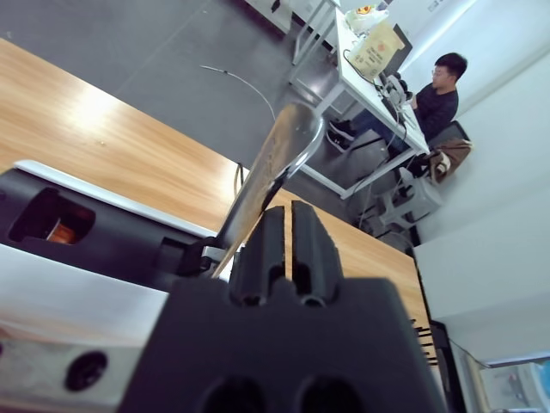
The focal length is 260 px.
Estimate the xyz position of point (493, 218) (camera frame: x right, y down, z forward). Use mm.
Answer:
(1782, -5, 2134)

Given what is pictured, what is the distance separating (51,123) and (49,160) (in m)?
0.071

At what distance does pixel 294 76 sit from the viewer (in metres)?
2.849

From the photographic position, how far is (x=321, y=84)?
3.194m

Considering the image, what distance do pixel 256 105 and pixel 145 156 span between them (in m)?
1.930

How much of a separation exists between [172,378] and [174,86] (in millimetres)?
2015

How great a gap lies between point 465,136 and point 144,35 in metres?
2.942

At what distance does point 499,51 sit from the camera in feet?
9.102

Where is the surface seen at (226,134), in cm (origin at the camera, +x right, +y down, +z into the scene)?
(-39.1, -58.7, 178.4)

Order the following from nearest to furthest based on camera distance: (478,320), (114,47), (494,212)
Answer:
(114,47) < (478,320) < (494,212)

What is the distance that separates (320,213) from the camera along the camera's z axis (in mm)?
693

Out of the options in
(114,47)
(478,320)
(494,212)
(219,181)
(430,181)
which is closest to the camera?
(219,181)

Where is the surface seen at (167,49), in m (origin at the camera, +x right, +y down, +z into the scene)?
(-0.826, -1.213, 1.817)

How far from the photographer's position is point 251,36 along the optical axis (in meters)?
2.739

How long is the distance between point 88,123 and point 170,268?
392 millimetres

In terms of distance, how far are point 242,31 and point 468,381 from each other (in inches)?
145.82

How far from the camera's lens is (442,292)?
220.5 cm

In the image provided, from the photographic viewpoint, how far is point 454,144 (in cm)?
247.0

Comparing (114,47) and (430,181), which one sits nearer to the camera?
(114,47)

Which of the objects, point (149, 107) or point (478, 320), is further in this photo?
point (478, 320)

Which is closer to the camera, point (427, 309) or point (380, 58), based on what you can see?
point (380, 58)

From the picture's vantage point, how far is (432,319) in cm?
217.2

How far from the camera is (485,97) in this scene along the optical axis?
2709 millimetres
